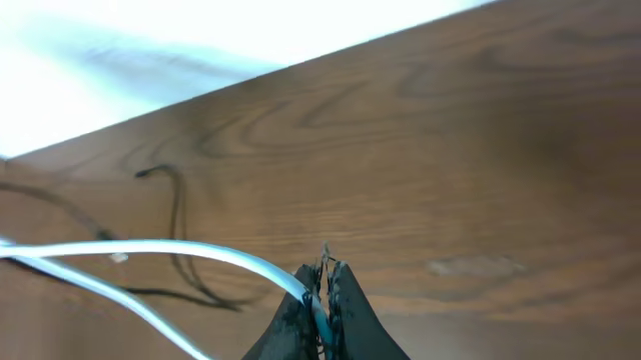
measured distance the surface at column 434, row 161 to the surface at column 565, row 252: 14 cm
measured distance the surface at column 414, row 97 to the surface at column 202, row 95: 37 cm
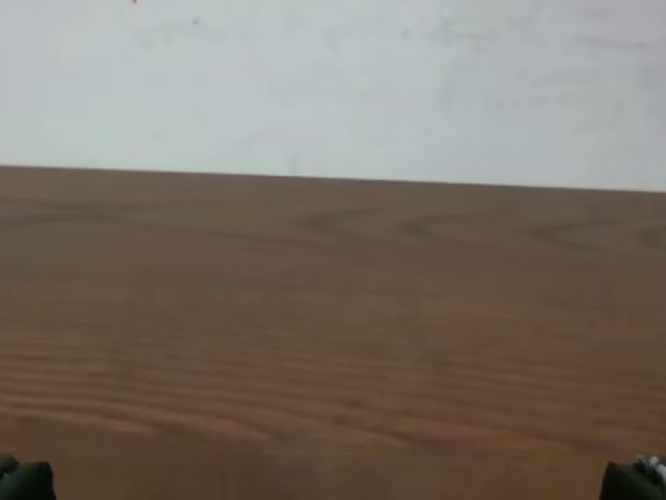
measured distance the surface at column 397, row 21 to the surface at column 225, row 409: 38 cm
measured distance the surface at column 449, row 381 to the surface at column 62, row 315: 26 cm
